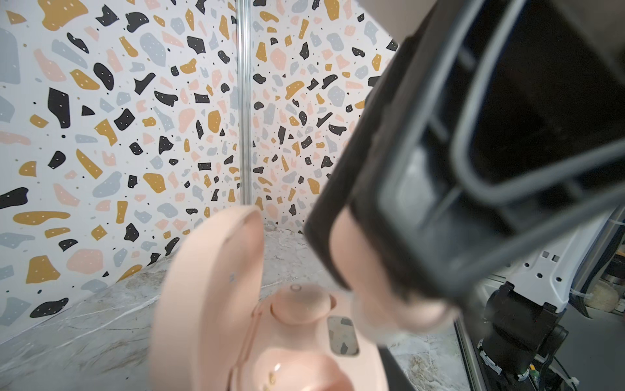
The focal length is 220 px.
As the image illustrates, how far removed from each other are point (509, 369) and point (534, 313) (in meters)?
0.115

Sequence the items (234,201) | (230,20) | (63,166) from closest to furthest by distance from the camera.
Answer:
(63,166), (230,20), (234,201)

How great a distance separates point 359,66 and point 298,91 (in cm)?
20.4

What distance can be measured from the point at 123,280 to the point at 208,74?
0.550m

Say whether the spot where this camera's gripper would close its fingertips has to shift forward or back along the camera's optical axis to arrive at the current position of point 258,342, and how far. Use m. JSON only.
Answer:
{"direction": "back", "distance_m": 0.032}

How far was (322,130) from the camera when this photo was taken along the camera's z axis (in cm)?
73.1

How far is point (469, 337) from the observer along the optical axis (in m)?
0.415

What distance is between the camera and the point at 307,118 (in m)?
0.736

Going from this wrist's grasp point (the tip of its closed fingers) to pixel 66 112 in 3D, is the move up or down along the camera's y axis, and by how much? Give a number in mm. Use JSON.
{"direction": "up", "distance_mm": 208}

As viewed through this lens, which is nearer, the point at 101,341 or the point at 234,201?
the point at 101,341

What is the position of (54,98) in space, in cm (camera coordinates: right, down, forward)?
(-42.9, -17.3, 36.8)

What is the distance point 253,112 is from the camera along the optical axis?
79.4cm

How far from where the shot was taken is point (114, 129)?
45.3cm

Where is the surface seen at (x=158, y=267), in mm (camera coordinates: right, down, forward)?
(-379, 142, 548)

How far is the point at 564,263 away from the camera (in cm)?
29.9

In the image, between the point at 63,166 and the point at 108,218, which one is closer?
the point at 63,166

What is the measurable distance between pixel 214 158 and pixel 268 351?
0.744 m

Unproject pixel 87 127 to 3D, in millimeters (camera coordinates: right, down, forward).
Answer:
(-420, -141, 413)

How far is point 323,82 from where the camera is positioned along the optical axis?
689 millimetres

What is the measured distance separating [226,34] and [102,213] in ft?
1.868

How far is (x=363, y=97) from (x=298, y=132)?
23.3cm

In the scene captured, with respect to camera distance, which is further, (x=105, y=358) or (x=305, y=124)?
(x=305, y=124)

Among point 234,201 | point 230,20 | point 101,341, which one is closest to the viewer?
point 101,341

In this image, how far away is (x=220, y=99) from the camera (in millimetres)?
691

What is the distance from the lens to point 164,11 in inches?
19.47

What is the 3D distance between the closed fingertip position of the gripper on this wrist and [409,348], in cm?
41.6

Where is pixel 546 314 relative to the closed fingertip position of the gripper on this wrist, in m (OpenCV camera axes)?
(0.344, 0.093, 0.217)
